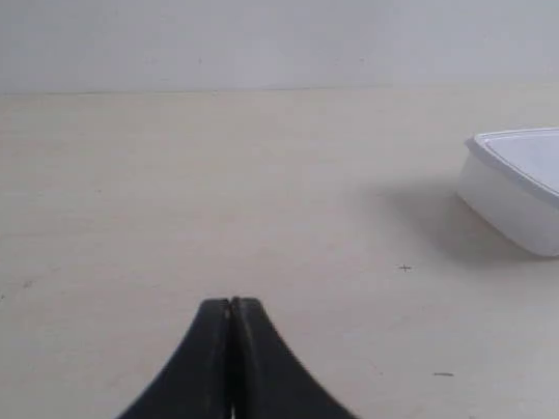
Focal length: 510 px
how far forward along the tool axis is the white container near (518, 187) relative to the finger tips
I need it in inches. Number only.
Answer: 13.0
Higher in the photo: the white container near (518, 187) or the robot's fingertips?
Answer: the white container near (518, 187)
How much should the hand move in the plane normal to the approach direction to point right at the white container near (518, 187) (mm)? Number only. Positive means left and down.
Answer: [-257, 77]
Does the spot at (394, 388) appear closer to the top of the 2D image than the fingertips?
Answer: no
